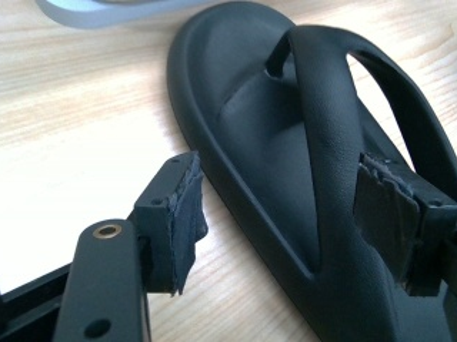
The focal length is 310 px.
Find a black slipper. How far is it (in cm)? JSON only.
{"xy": [279, 124], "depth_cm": 17.9}
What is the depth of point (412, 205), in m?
0.074
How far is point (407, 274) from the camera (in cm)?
7.7
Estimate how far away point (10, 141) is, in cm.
14.1
